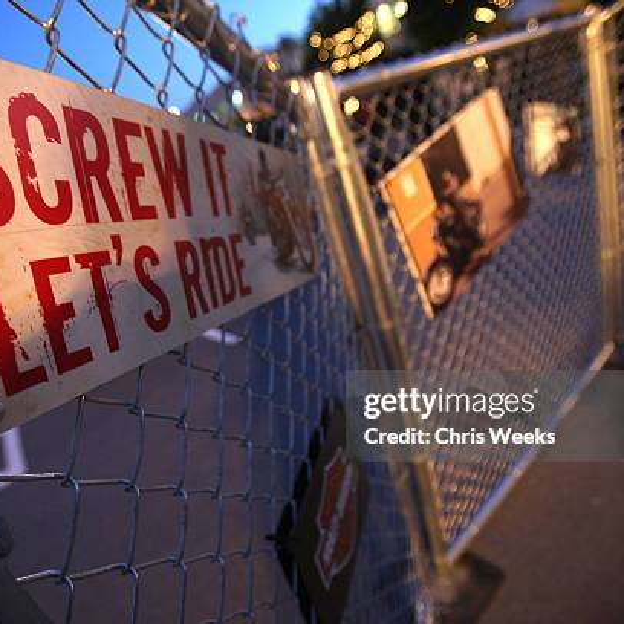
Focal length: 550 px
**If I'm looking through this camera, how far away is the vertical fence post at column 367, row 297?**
Maybe 1.64 metres.

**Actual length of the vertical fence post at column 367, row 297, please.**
Roughly 1.55 metres.

